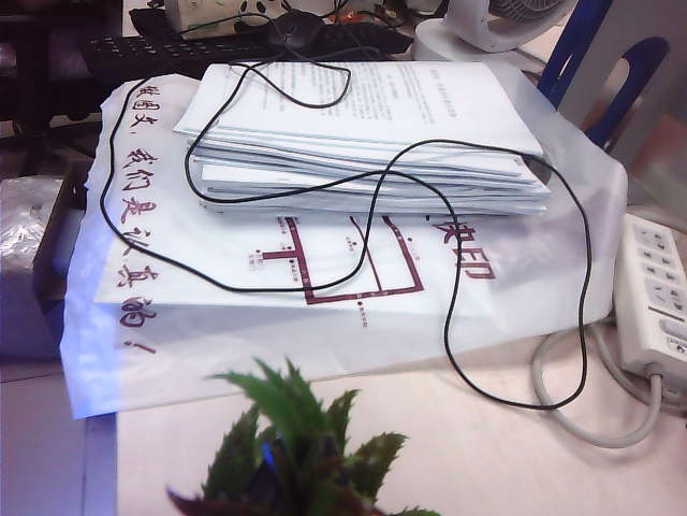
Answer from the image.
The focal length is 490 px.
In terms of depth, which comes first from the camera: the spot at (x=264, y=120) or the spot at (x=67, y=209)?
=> the spot at (x=264, y=120)
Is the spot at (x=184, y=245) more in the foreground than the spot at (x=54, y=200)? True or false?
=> true
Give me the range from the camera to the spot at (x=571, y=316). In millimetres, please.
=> 382 millimetres
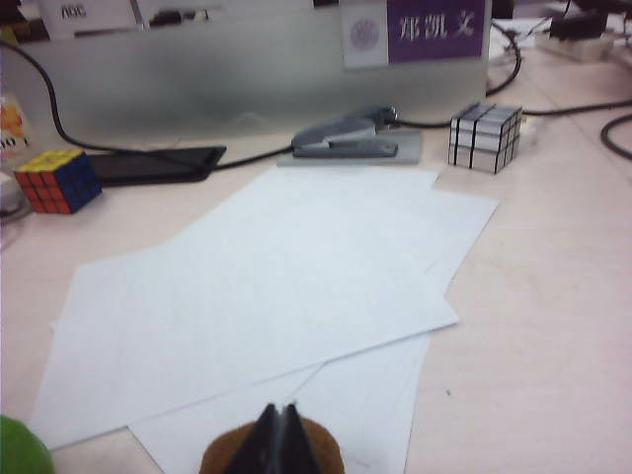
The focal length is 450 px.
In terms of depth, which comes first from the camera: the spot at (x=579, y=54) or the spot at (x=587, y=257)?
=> the spot at (x=587, y=257)
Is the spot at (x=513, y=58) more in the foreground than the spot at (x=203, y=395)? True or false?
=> false
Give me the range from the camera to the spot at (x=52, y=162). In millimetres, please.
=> 526 millimetres
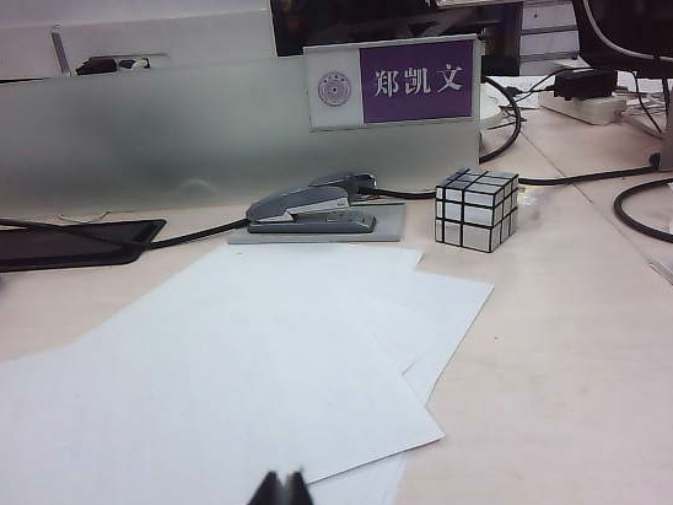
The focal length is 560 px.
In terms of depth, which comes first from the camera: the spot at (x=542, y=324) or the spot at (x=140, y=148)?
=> the spot at (x=542, y=324)
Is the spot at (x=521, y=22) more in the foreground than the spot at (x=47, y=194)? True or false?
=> false
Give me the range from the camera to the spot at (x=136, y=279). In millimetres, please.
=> 525 millimetres
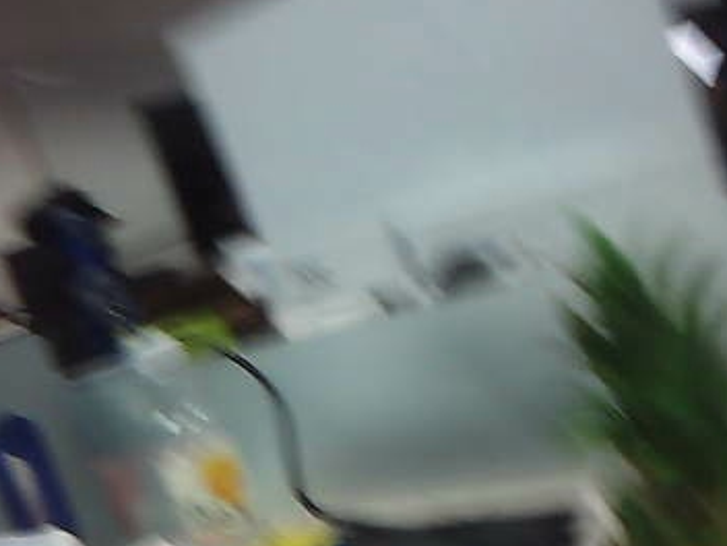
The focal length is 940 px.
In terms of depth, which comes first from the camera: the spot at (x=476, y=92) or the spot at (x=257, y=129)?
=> the spot at (x=476, y=92)
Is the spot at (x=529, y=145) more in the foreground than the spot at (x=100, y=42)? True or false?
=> true
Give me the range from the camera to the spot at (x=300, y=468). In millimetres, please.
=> 842 millimetres
